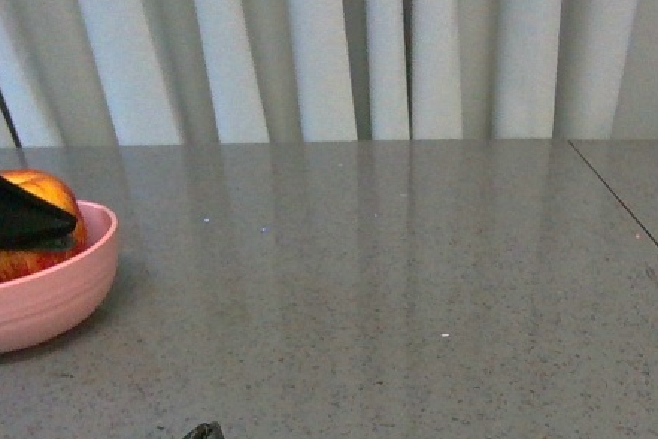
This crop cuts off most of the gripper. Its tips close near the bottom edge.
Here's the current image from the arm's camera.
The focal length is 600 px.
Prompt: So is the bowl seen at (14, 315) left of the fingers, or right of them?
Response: Pretty sure it's left.

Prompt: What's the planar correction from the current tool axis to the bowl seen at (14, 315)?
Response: Move the gripper 20.2 centimetres left and 8.4 centimetres down.

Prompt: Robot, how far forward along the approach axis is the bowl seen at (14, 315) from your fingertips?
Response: The bowl seen at (14, 315) is 17.5 centimetres ahead.

